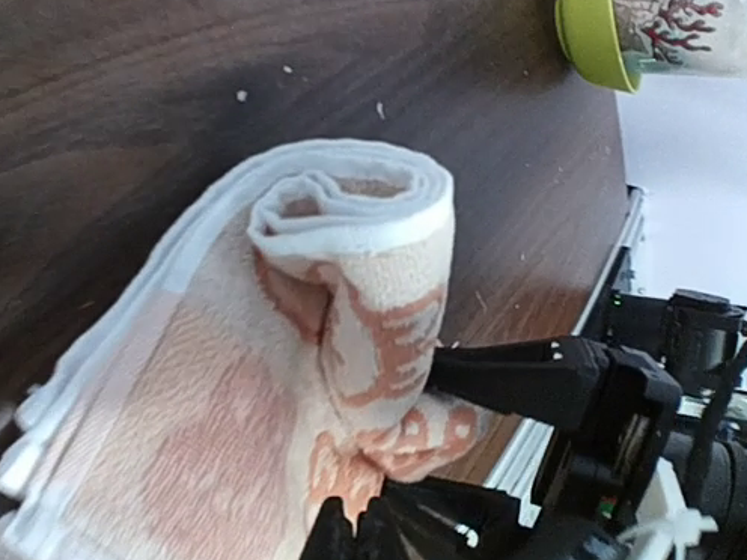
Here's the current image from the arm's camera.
The side of the image the mug must move toward to reach the pinkish-beige towel at (243,389) is the left.
The mug is the target; the vertical direction the pinkish-beige towel at (243,389) needs to travel in the image is up.
